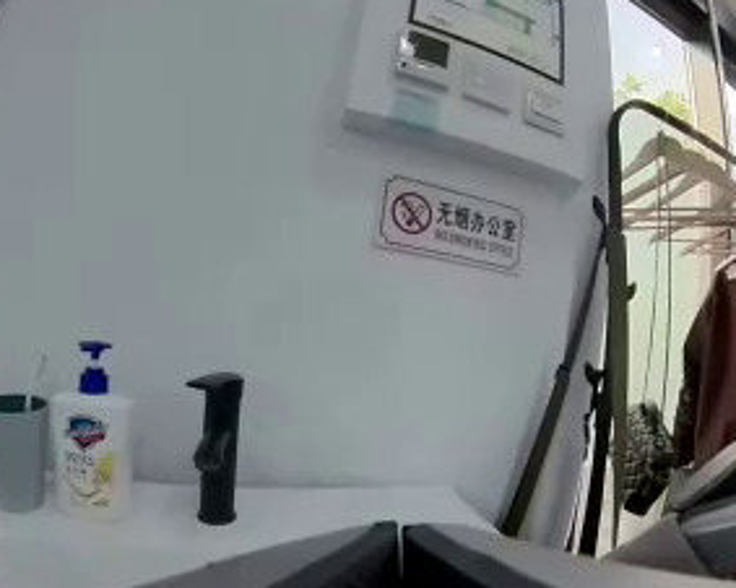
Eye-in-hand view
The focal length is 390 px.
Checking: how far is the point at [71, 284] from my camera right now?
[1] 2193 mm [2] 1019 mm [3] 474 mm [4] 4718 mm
[3]

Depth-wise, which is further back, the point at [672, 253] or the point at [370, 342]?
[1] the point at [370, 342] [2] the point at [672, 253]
[2]

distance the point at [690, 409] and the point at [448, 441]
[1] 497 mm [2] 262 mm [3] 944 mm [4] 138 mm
[3]

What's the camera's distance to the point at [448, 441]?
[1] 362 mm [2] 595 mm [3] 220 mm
[2]

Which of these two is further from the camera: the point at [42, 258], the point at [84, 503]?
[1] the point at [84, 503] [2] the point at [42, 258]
[2]

